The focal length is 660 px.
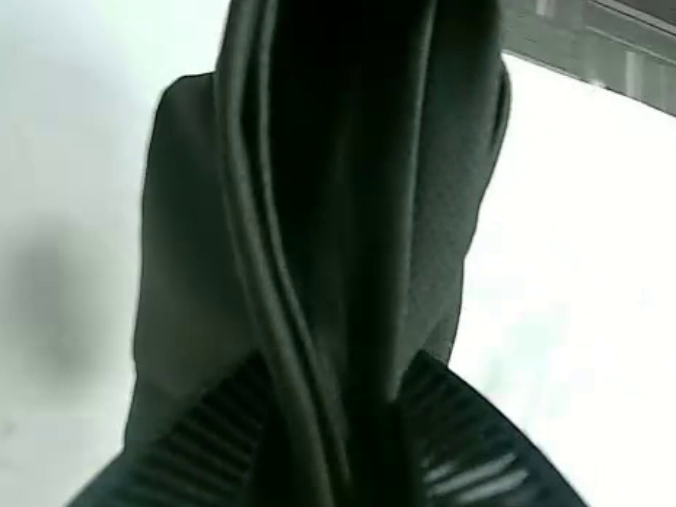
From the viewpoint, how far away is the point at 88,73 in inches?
12.81

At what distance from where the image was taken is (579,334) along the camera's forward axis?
369 millimetres

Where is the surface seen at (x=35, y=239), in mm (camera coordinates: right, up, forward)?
(-135, 6, 301)

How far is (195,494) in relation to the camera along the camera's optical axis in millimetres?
89

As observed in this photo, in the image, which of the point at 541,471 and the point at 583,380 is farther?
the point at 583,380

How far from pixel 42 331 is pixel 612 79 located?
148.0 centimetres

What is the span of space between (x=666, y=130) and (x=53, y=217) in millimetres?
368

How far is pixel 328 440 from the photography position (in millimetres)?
105

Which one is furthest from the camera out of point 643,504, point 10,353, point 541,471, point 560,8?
point 560,8

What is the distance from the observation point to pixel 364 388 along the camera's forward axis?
11.0 centimetres

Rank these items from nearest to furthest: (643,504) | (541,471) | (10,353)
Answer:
(541,471), (10,353), (643,504)

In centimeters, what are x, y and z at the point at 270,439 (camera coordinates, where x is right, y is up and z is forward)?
(-1.0, -2.9, 10.3)

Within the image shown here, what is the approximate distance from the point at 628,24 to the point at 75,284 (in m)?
1.58

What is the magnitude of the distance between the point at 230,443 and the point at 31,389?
0.727ft

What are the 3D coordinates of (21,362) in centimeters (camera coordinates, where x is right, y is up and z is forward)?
(-13.5, -4.6, 28.8)

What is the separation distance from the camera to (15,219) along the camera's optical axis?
301 mm

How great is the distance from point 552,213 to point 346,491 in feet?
1.02

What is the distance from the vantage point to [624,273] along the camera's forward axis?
0.39 metres

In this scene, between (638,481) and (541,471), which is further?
(638,481)

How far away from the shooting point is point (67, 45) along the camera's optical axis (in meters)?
0.33

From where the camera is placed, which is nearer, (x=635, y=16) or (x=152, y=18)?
(x=152, y=18)

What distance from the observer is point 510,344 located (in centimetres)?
35.5

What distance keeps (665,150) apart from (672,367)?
139 mm
